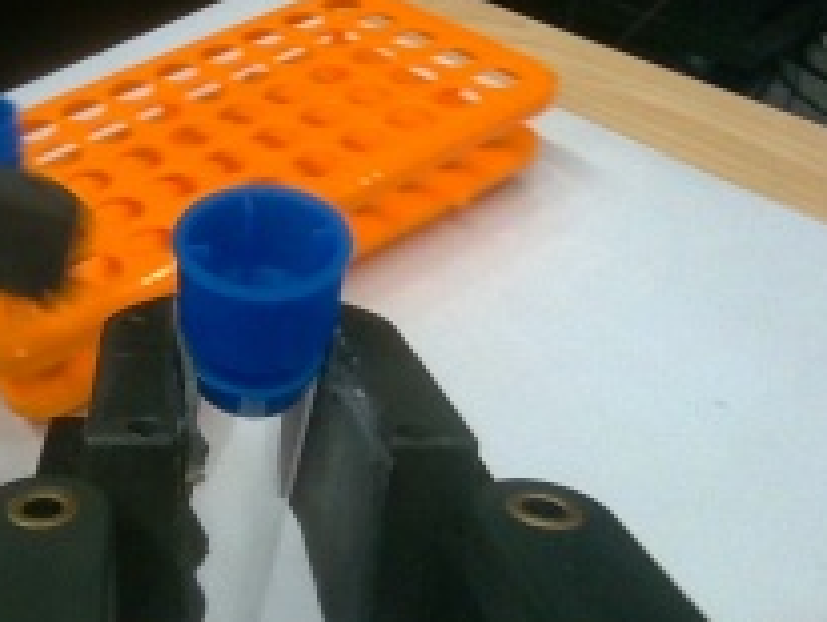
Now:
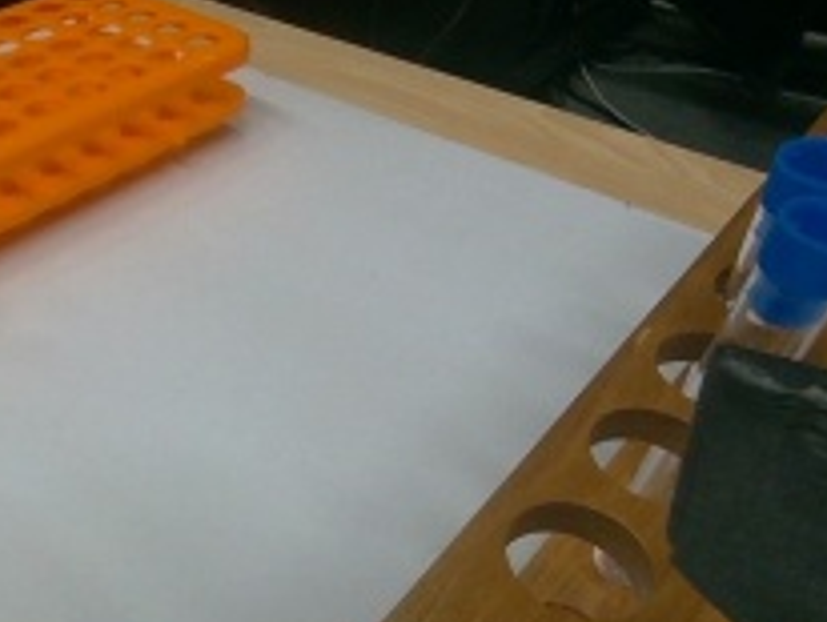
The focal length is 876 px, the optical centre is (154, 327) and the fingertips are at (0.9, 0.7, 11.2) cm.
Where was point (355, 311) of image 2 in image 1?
[703, 457]
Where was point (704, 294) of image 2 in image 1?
out of view
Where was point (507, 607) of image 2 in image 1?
out of view
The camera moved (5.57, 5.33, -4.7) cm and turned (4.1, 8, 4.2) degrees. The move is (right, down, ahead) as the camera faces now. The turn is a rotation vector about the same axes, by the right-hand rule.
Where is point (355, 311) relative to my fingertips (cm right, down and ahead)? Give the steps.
In image 1: (703, 457)
Lens distortion: small
Without the rotation = (703, 457) rotated by (-4.1, -8, -4.2) degrees = (560, 476)
Shift in x = 560 - 355 = 205 px
Pixels from centre = 560 - 154 = 406 px
Depth = (focal length × move right - pixels from centre × move ahead) / shift = (876 × 5.57 - 406 × (-4.7)) / 205 = (4879.32 - (-1908.2)) / 205 = 6787.52 / 205 = 33.1 cm
Right of the camera = (x - centre x) × depth / focal length = (355 - 154) × 33.1 / 876 = 7.6 cm
Down from the camera = (y - centre y) × depth / focal length = (311 - 327) × 33.1 / 876 = -0.6 cm
Offset = (right, down, depth) - fingertips = (7.6, -0.6, 33.1) - (0.9, 0.7, 11.2) = (6.7, -1.3, 21.9) cm
Between the fingers? no
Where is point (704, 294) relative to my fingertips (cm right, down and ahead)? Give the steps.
In image 1: out of view, so can't triangulate
Depth by eye ≈ 18.8 cm
Right of the camera = (x - centre x) × depth / focal length = (704 - 154) × 18.8 / 876 = 11.8 cm
Down from the camera = (y - centre y) × depth / focal length = (294 - 327) × 18.8 / 876 = -0.7 cm
Offset = (right, down, depth) - fingertips = (11.8, -0.7, 18.8) - (0.9, 0.7, 11.2) = (10.9, -1.4, 7.6) cm
Between the fingers? no
